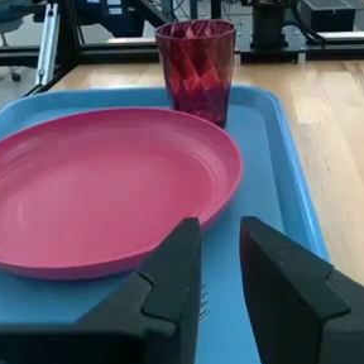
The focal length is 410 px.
Comparing the point at (11, 240) and the dark red cup seen at (196, 64), the smaller distance from the camera belongs to the point at (11, 240).
In camera coordinates, the point at (178, 200) has a depth of 35.8 cm.
A straight line from the point at (153, 150) to the dark red cup seen at (196, 64) would be 9.8 cm long.
Measured point to point, the point at (122, 239) and the point at (267, 52) are 48.2 cm apart.
In this image, the depth of the point at (191, 87) is roughly 43.3 cm.
A string stretched from the point at (178, 200) to the point at (191, 87) would measure 13.8 cm.
